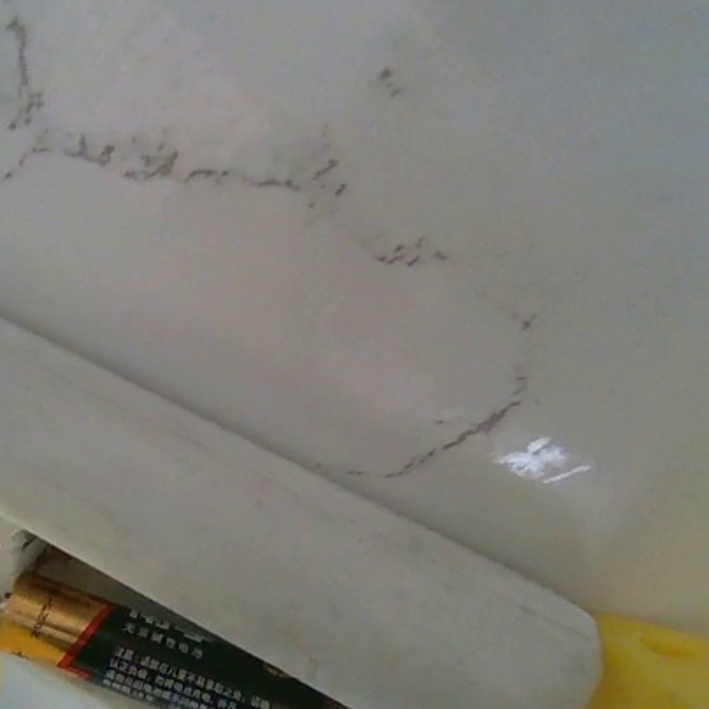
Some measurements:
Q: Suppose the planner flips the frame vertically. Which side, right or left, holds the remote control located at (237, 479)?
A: left
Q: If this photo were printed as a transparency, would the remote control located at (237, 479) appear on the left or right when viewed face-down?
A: right
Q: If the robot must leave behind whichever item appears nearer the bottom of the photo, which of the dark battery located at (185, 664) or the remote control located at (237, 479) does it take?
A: the remote control
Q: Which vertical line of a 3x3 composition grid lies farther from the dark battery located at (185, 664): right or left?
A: right
